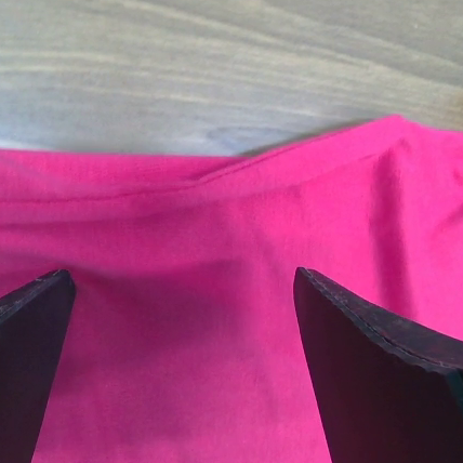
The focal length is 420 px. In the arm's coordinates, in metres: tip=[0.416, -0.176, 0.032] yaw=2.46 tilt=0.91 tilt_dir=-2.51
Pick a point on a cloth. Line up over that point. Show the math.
Cloth: pixel (182, 385)
Spot straight below the gripper: (172, 274)
Error right in the image: about 0.004 m
Error up in the image: about -0.044 m
Image right, in the arm's axes = (cos(yaw), sin(yaw)) = (cos(2.46), sin(2.46)) = (-0.777, 0.630)
Image up, in the arm's axes = (-sin(yaw), cos(yaw)) = (-0.630, -0.777)
Move = error right * image right + error up * image up = 0.004 * (-0.777, 0.630) + (-0.044) * (-0.630, -0.777) = (0.025, 0.037) m
Goal = tip + move = (0.416, -0.176) + (0.025, 0.037) = (0.441, -0.139) m
Length of the move = sqrt(0.025^2 + 0.037^2) = 0.045 m
Lined up before moving (within 0.02 m)? 0.045 >= 0.02, so no
